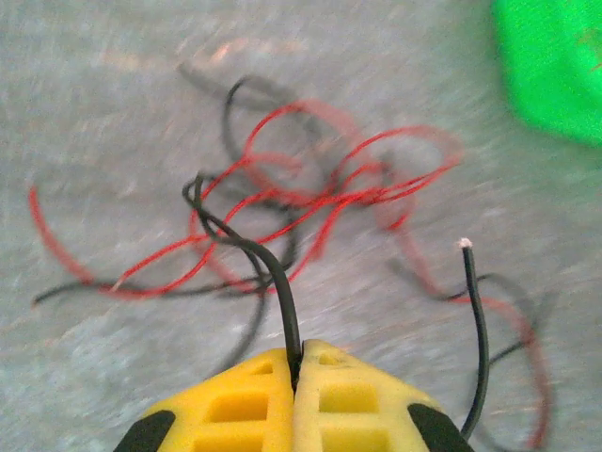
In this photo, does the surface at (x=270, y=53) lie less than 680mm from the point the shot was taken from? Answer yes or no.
yes
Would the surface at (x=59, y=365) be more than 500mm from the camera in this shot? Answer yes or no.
no
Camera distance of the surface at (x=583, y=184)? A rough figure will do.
about 469mm
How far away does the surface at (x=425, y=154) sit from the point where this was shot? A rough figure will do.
about 370mm
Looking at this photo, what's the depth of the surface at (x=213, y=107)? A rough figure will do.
about 292mm
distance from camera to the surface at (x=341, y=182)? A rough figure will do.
about 322mm
